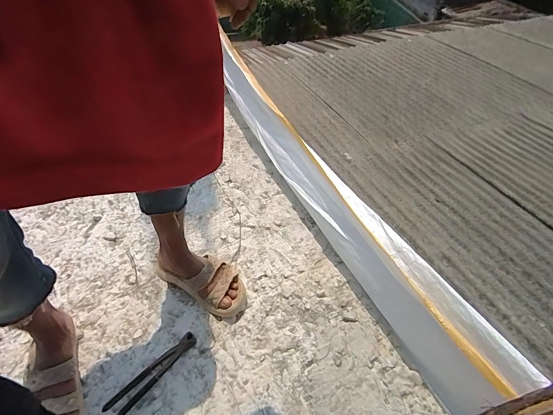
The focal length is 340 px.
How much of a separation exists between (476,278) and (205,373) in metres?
1.401

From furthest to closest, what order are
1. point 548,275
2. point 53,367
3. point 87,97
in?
1. point 548,275
2. point 53,367
3. point 87,97

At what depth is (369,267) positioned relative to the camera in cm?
84.3

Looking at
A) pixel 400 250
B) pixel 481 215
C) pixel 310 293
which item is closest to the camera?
pixel 400 250

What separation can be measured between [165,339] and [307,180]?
1.880ft

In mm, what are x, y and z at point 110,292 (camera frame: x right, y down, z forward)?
(-428, 217, 844)

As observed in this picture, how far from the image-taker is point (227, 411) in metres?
0.693

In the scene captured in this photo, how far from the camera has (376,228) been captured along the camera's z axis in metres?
0.846

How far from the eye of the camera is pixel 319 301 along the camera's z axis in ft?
2.880

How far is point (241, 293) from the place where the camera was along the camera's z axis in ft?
2.770

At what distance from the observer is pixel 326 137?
2.402 metres

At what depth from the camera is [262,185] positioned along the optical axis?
3.744 feet

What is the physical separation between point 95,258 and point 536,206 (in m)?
2.262

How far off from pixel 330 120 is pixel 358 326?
1.957 metres

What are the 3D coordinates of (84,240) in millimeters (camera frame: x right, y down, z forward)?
(-560, 96, 948)

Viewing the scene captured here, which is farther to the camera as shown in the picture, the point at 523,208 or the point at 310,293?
the point at 523,208

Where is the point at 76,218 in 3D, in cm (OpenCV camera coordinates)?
(-61.4, 3.4, 99.3)

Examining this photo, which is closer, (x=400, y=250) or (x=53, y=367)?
(x=53, y=367)

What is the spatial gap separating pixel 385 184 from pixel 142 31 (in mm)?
2043

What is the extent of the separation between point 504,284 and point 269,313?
4.331 feet

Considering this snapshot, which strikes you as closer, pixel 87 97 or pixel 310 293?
pixel 87 97

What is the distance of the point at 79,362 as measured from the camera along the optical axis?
2.383ft

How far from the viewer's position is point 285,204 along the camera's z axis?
1.090 metres
